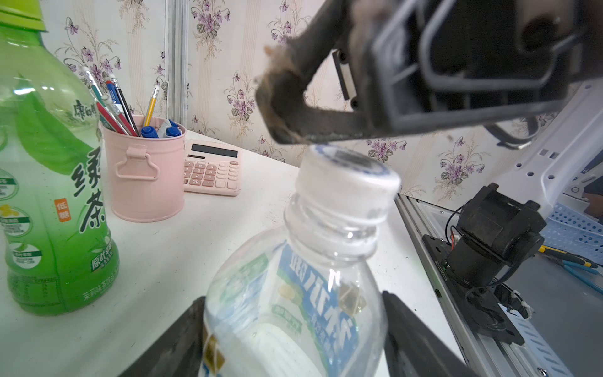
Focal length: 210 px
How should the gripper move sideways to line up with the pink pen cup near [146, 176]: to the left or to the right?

left

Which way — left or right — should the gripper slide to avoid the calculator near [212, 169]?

right

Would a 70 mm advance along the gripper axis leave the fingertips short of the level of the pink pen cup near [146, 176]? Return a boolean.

true

